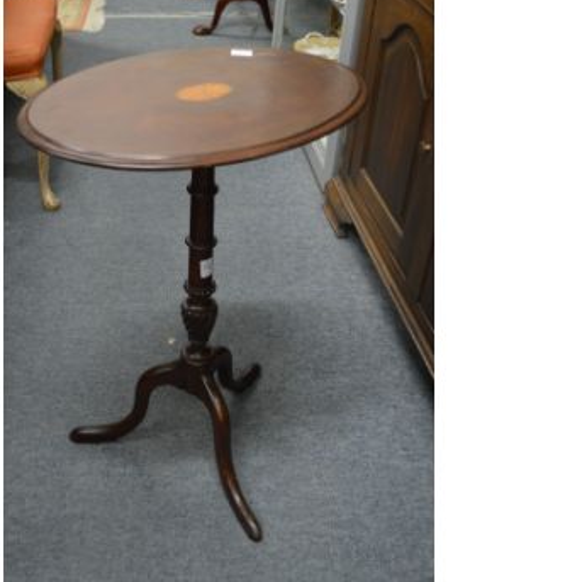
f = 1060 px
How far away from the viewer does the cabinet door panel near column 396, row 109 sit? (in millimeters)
It's 2121 mm away.

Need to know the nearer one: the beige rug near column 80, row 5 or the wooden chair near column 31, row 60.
The nearer one is the wooden chair.

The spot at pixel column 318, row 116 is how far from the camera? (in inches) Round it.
Close to 61 in.

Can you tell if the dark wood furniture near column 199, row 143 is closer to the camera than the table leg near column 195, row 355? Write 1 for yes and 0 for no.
1

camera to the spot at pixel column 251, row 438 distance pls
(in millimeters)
Looks like 1978 mm.

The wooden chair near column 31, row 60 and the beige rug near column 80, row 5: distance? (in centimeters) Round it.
It comes to 178 cm.

